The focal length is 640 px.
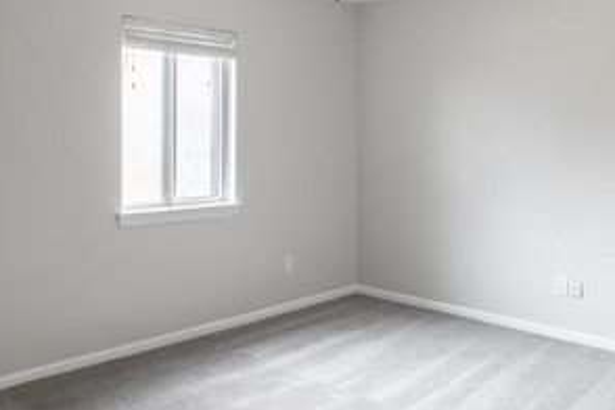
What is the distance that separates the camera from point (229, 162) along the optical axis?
4.32m

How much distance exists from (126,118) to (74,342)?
1.33 meters

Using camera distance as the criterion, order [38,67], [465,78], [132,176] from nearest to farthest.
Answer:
[38,67]
[132,176]
[465,78]

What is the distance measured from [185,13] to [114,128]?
2.95ft

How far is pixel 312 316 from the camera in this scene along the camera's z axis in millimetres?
4614

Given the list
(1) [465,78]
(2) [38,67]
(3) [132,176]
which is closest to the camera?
(2) [38,67]

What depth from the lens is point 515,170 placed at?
14.5ft

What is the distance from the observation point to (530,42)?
4269 millimetres

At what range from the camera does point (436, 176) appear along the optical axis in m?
4.78

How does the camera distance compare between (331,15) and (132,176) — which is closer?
(132,176)

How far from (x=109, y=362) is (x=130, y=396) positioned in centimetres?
50

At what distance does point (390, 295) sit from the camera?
5115 mm

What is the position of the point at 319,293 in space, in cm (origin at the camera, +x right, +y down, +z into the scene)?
(7, 69, 503)

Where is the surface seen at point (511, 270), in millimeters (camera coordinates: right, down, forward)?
(1357, 436, 4476)

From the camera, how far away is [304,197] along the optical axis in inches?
191

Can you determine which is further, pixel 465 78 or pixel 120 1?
pixel 465 78

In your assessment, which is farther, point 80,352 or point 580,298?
point 580,298

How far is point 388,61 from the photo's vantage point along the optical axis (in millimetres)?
4981

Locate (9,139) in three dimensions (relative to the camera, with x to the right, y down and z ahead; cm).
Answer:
(-154, -34, 313)

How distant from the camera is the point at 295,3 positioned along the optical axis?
4.65 m

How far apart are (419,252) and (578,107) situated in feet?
4.96

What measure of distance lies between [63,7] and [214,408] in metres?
2.23

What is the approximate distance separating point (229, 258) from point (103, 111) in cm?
135
